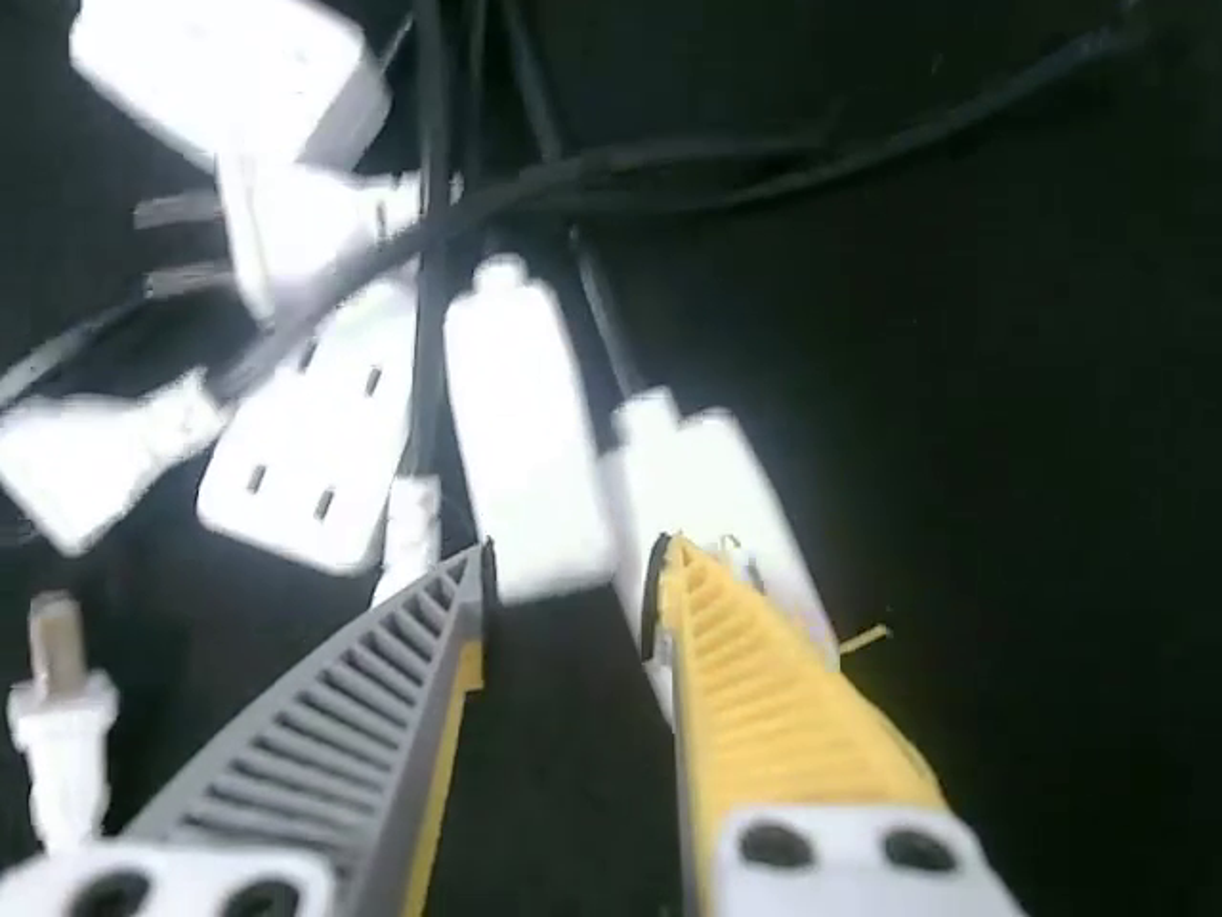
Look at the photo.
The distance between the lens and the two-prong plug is 15.2 centimeters.
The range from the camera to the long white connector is 15.0 centimeters.
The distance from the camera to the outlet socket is 15.5 centimeters.
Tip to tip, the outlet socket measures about 4.7 centimeters.
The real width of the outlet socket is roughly 3.0 centimeters.
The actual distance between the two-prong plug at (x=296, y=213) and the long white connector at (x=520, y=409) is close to 5.2 centimeters.
